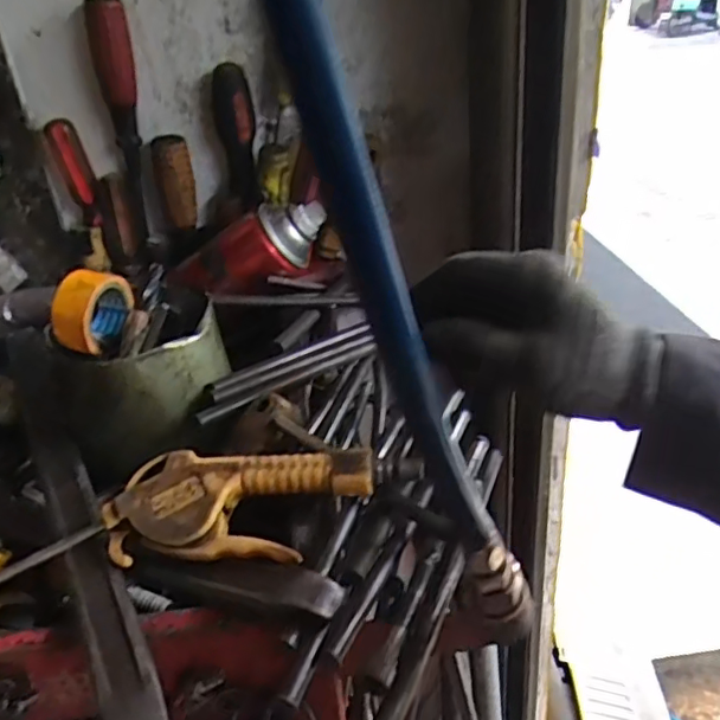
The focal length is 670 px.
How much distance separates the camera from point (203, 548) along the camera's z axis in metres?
0.313

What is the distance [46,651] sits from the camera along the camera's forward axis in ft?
0.974

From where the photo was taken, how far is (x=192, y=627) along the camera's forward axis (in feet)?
0.979

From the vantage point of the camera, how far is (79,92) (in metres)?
0.506

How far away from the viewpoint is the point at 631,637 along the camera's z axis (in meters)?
1.383

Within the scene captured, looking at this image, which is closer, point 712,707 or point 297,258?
point 297,258

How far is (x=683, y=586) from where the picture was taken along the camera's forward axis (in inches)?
55.39

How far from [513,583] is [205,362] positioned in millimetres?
228

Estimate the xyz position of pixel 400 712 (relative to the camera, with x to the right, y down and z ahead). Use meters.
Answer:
(0.016, 0.138, 0.261)

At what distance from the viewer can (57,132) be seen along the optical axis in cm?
50.2

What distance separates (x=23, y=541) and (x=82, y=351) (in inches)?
4.77

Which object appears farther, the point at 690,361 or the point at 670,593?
the point at 670,593

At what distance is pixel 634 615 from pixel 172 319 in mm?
1283

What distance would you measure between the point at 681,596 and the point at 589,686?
0.317 m

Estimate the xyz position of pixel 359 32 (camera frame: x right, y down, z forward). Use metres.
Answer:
(0.000, -0.244, 0.498)

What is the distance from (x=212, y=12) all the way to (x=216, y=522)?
1.249ft

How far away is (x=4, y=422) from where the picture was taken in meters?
0.471

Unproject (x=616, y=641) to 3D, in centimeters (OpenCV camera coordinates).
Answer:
(52.5, 57.6, 136.6)

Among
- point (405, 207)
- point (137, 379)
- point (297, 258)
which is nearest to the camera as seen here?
point (137, 379)

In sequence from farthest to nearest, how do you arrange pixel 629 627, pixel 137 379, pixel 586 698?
pixel 629 627, pixel 586 698, pixel 137 379

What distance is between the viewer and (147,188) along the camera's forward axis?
0.545m

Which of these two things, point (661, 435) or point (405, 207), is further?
point (405, 207)

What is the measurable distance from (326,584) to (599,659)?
4.241ft
